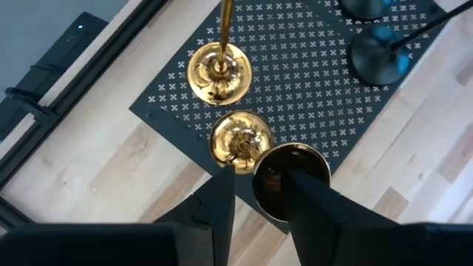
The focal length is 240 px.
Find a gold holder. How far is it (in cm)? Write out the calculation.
Position in the image: (219, 69)
Endpoints: (189, 62), (239, 48)
Size in the image = √((239 − 189)² + (62 − 48)²) = 52 px
True size ≈ 5.4 cm
Depth = focal length × true size ÷ size in the image = 240 × 5.4 ÷ 52 = 24.9 cm
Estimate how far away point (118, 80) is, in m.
0.38
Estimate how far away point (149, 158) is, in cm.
38.6
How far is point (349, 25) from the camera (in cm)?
27.3
